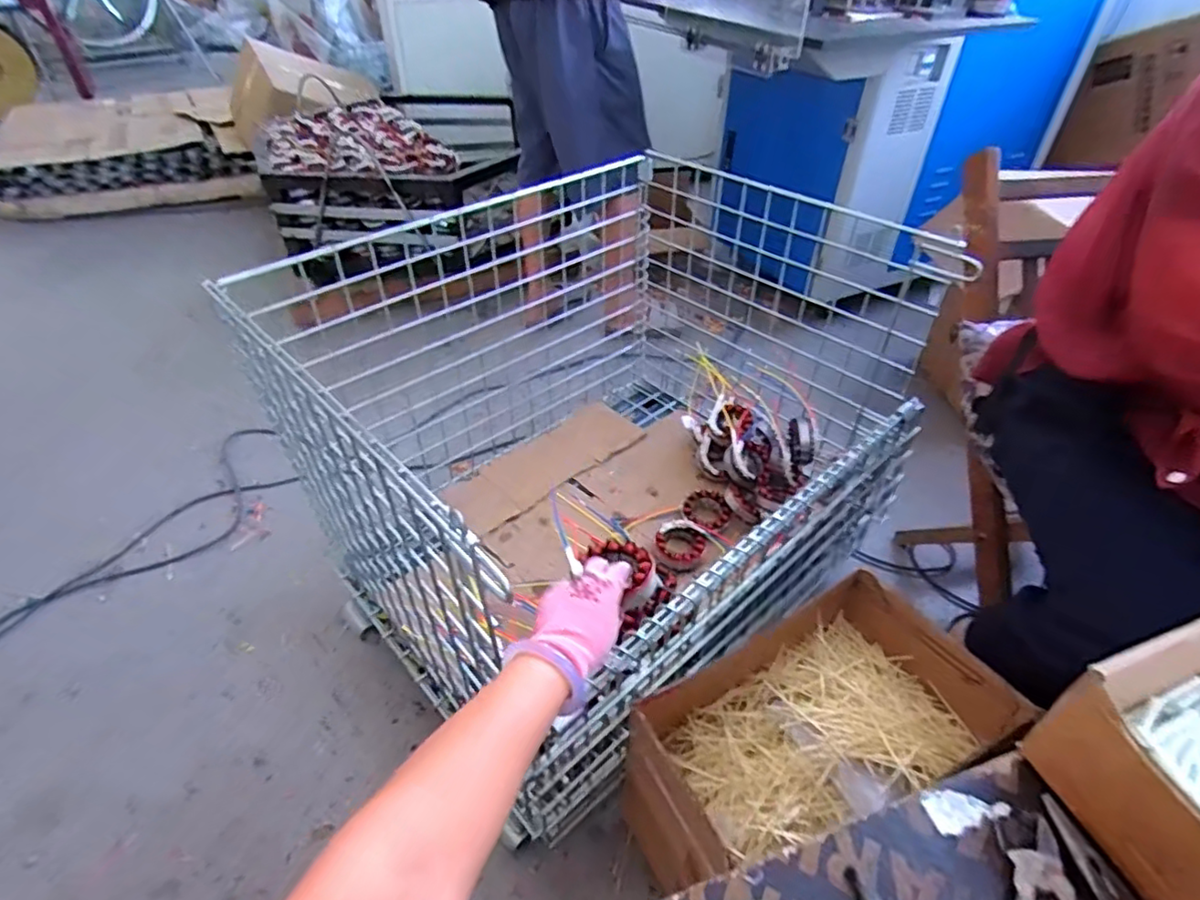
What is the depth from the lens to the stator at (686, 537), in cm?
105.1
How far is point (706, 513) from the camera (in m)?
1.09
